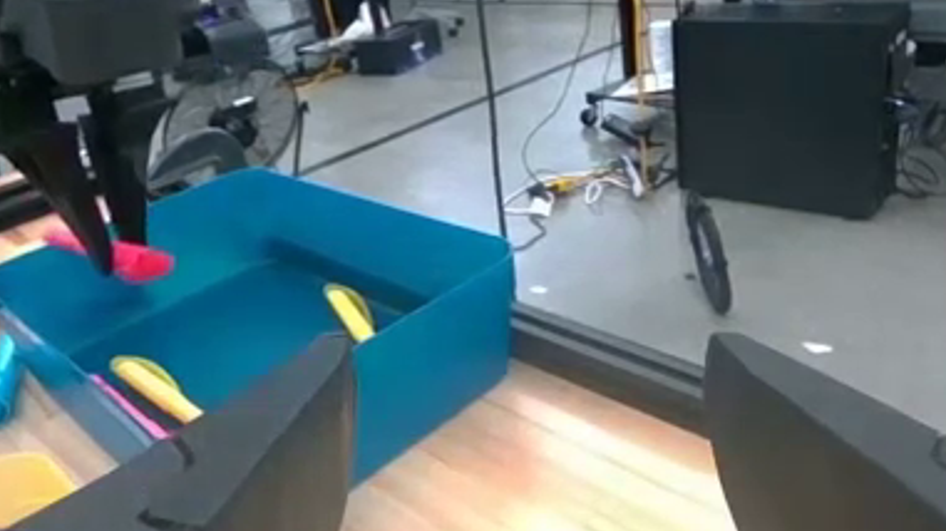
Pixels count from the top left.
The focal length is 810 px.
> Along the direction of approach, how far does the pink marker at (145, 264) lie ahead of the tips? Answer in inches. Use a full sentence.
Counting only the direction the gripper points, the pink marker at (145, 264) is ahead of the jaw tips by 9.8 inches.
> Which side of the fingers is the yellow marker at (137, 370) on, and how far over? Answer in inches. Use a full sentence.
The left-right offset of the yellow marker at (137, 370) with respect to the end effector is 7.2 inches left.
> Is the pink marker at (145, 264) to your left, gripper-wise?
yes
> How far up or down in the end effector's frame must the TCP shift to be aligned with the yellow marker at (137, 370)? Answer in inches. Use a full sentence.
The up/down offset of the yellow marker at (137, 370) from the tool axis, in the gripper's own frame, is 6.4 inches down.
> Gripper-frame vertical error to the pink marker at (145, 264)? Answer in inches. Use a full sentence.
For the arm to point straight at the pink marker at (145, 264), its up/down shift in the gripper's own frame is 3.5 inches down.
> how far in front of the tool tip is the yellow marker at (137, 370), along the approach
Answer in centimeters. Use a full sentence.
Along the tool axis, the yellow marker at (137, 370) sits beyond the tool tip by 27.9 centimeters.
